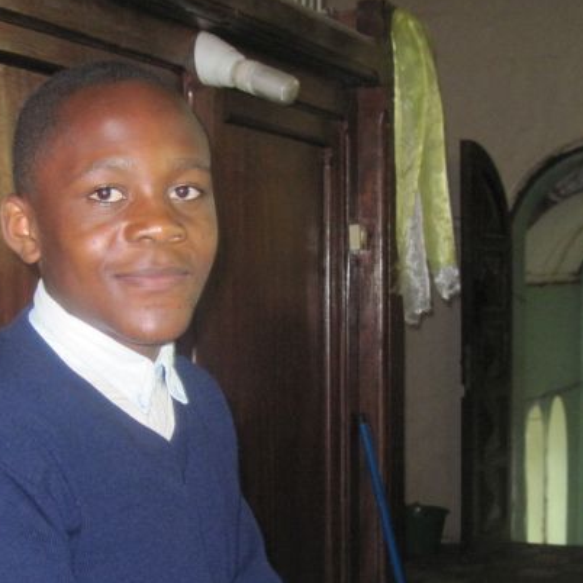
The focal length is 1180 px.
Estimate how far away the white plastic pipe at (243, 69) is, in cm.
293.4
